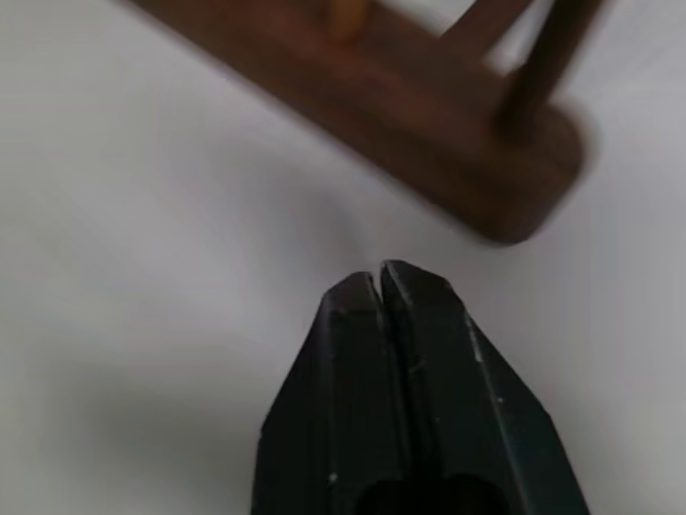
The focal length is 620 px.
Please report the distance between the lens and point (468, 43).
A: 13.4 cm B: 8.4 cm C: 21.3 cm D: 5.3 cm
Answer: A
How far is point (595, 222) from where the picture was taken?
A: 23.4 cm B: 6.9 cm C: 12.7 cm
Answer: C
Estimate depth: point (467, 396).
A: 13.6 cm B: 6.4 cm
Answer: B
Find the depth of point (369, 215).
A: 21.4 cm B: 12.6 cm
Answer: B
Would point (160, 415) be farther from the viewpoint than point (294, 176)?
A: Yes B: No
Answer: B
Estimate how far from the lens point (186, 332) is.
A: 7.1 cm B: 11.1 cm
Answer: B
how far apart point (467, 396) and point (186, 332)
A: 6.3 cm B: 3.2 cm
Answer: A
